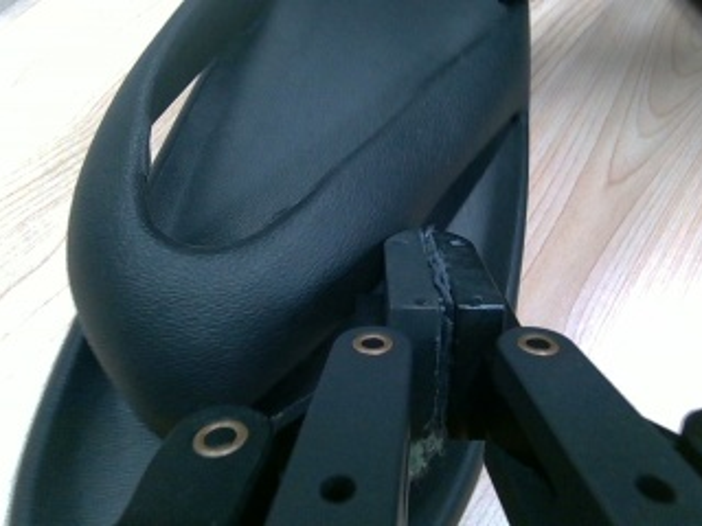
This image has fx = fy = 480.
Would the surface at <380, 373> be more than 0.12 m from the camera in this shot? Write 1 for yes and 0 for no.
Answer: 0
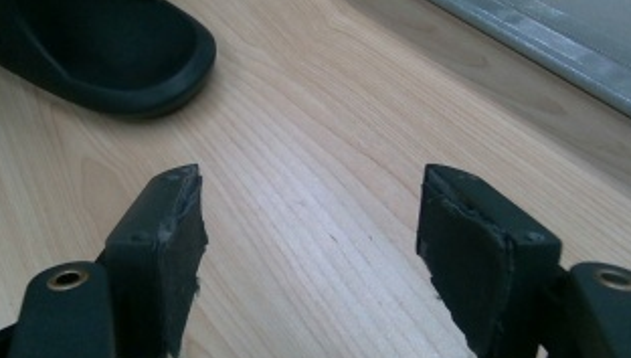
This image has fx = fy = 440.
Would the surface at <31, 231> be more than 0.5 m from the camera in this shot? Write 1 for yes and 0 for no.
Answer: 0
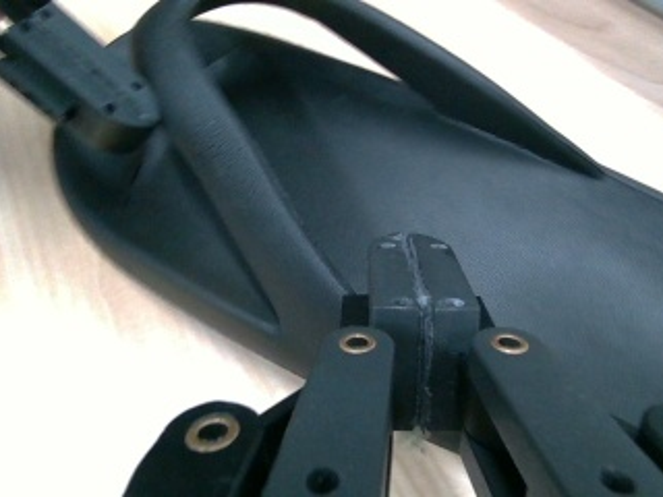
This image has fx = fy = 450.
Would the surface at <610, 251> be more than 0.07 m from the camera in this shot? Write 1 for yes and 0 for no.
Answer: 1
